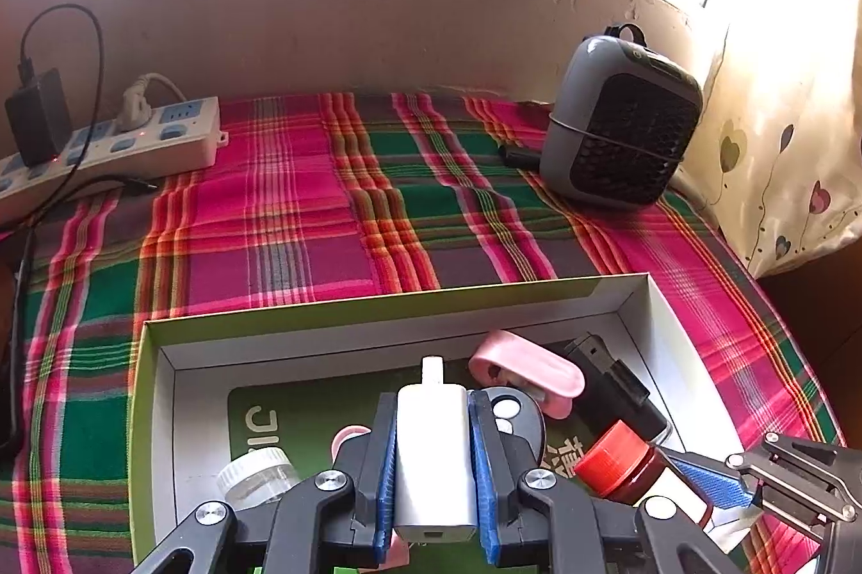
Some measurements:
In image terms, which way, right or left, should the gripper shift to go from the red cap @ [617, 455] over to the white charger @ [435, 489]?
left
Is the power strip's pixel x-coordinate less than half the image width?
yes
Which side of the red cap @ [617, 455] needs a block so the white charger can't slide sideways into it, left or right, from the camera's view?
left
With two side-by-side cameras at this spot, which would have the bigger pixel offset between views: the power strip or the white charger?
the white charger
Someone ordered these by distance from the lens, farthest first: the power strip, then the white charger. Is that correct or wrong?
correct
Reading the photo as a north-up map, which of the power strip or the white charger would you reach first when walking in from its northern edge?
the power strip
